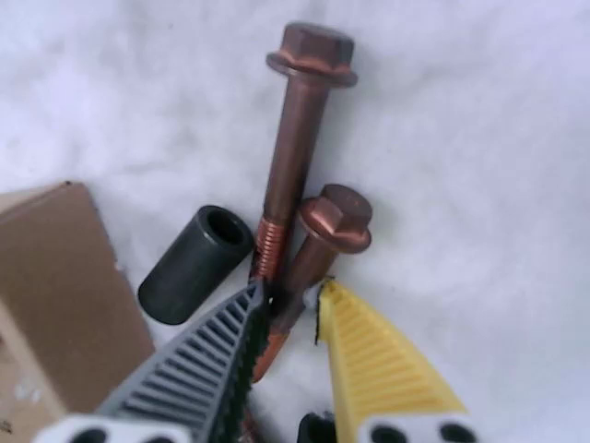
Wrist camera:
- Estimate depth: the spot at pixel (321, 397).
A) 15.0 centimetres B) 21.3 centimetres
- A
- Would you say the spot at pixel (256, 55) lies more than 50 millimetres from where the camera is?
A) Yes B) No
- A
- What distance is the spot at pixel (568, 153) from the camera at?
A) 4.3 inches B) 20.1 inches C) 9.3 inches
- A
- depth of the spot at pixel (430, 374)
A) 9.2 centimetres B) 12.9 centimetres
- A
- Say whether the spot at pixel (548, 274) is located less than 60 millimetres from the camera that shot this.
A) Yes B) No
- B
